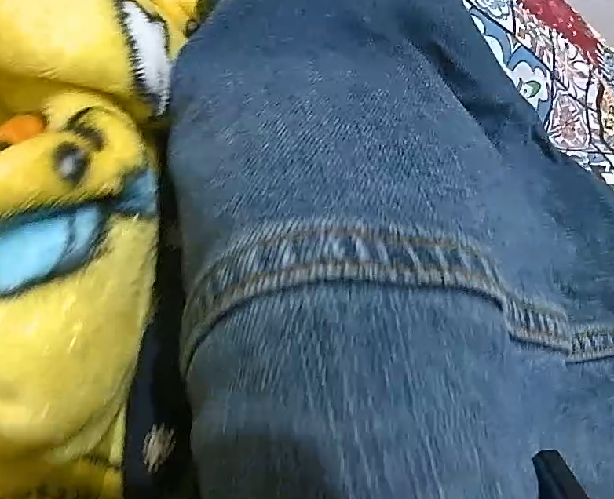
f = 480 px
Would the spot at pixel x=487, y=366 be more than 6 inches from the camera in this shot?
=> No.
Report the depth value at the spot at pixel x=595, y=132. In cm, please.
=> 39.0 centimetres.
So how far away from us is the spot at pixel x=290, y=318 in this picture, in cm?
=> 7.2 centimetres.
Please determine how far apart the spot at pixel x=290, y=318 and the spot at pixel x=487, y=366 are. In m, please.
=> 0.034 metres.
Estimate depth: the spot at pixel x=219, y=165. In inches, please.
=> 3.9 inches.
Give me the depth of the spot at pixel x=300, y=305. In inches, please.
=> 2.9 inches.
